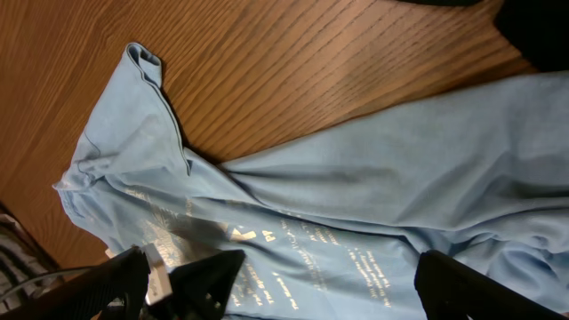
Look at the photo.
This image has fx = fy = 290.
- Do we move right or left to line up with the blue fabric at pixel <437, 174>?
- right
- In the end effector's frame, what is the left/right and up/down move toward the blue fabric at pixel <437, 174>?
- right 12.8 cm, then down 4.0 cm
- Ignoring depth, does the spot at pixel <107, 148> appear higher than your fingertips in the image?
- yes
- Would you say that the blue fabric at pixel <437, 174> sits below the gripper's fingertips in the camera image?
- no
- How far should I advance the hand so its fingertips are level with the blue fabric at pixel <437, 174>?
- around 14.0 cm
